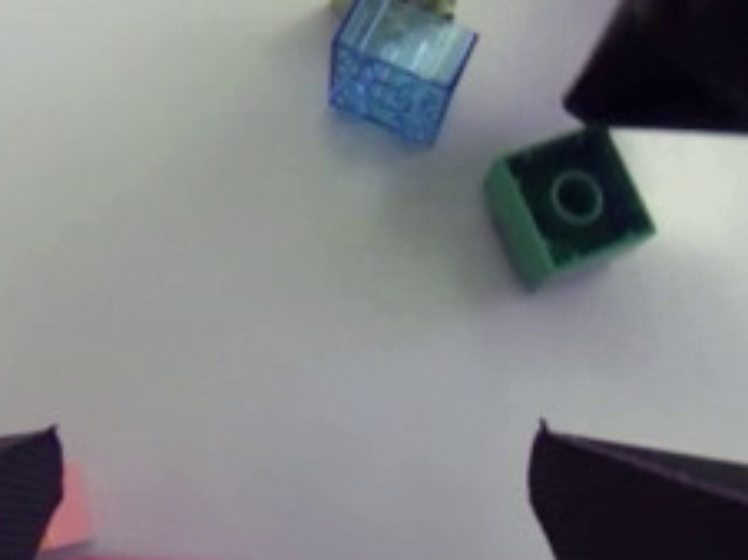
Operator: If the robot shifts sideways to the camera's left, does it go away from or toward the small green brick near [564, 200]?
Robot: away from
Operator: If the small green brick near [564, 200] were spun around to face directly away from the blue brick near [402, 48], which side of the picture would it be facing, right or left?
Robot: right
